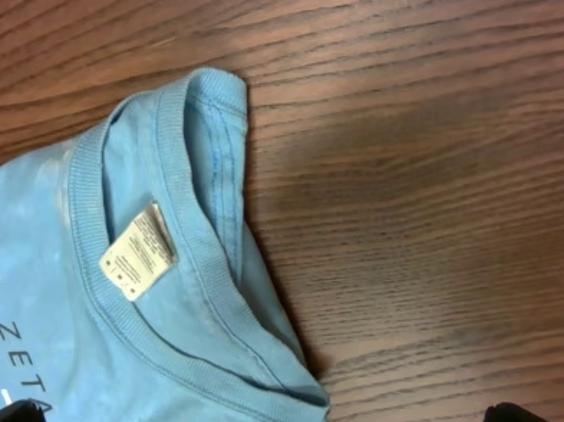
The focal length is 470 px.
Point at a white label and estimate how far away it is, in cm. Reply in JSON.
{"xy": [138, 259], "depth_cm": 21.9}
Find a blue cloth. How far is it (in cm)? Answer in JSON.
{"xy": [170, 381], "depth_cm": 24.4}
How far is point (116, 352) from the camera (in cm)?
24.2
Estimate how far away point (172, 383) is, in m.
0.245
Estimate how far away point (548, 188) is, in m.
0.200
